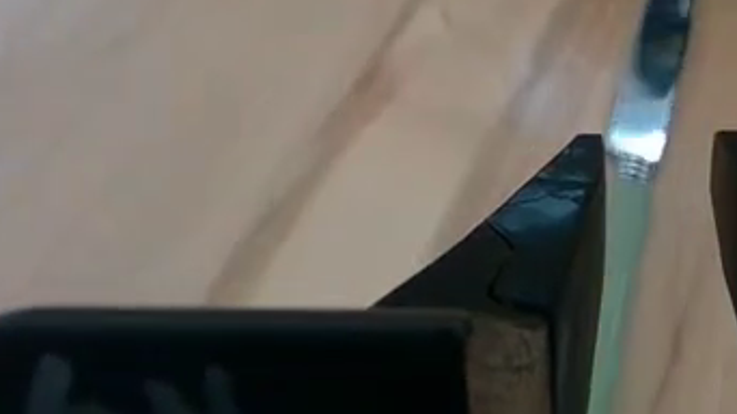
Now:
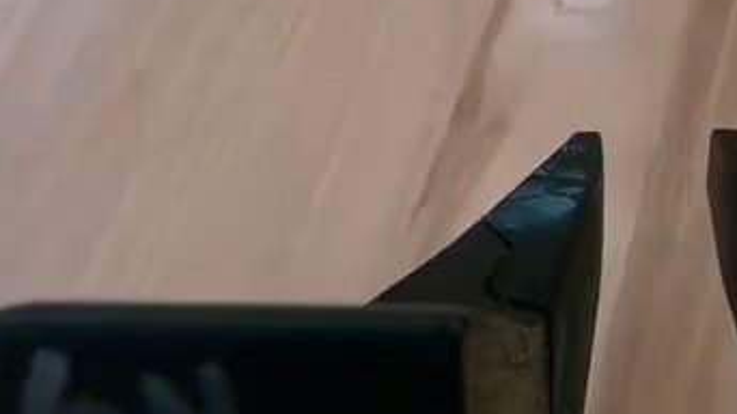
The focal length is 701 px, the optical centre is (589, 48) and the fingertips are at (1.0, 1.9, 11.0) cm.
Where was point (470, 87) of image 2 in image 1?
[369, 69]
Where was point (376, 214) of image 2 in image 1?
[277, 148]
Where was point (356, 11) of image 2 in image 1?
[295, 10]
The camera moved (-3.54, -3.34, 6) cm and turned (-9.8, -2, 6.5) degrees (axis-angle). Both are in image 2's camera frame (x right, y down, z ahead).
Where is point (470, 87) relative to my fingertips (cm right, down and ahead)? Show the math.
Match in image 1: (369, 69)
Lens distortion: small
Without the rotation = (369, 69) rotated by (9.8, 2, -6.5) degrees = (391, -27)
Disparity in y = -27 - 87 = -114 px
Pixels from centre = -27 - 48 = -75 px
Depth = (focal length × move down - pixels from centre × move ahead) / disparity = (701 × (-3.34) - (-75) × 6) / (-114) = (-2341.34 - (-450)) / (-114) = -1891.34 / (-114) = 16.6 cm
Right of the camera = (x - centre x) × depth / focal length = (470 - 589) × 16.6 / 701 = -2.8 cm
Down from the camera = (y - centre y) × depth / focal length = (87 - 48) × 16.6 / 701 = 0.9 cm
Offset = (right, down, depth) - fingertips = (-2.8, 0.9, 16.6) - (1.0, 1.9, 11.0) = (-3.8, -1.0, 5.6) cm
Is that point where the fingertips would close? no
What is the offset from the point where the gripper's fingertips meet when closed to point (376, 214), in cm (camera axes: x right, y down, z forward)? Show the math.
Match in image 1: (277, 148)
Lens distortion: small
Without the rotation = (277, 148) rotated by (9.8, 2, -6.5) degrees = (316, 59)
Disparity in y = 59 - 214 = -155 px
Pixels from centre = 59 - 48 = 11 px
Depth = (focal length × move down - pixels from centre × move ahead) / disparity = (701 × (-3.34) - 11 × 6) / (-155) = (-2341.34 - 66) / (-155) = -2407.34 / (-155) = 15.5 cm
Right of the camera = (x - centre x) × depth / focal length = (376 - 589) × 15.5 / 701 = -4.7 cm
Down from the camera = (y - centre y) × depth / focal length = (214 - 48) × 15.5 / 701 = 3.7 cm
Offset = (right, down, depth) - fingertips = (-4.7, 3.7, 15.5) - (1.0, 1.9, 11.0) = (-5.7, 1.8, 4.5) cm
Is that point where the fingertips would close? no
